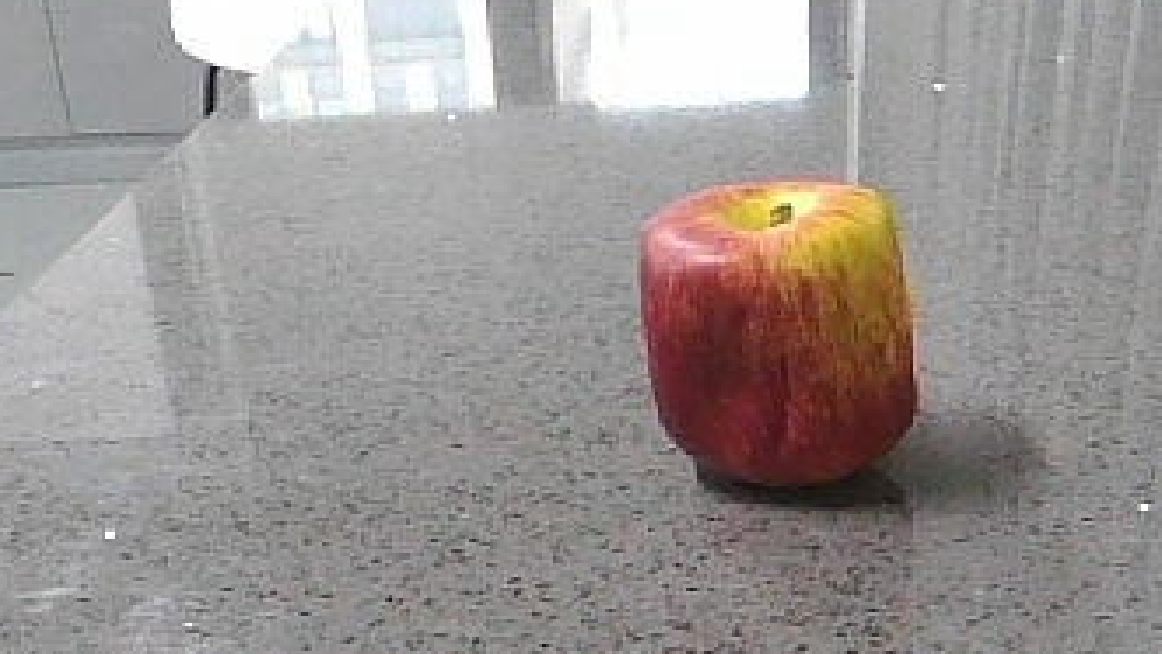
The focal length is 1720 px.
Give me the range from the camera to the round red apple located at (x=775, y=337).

About 0.386 m

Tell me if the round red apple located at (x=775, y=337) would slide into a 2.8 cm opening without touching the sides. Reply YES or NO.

NO

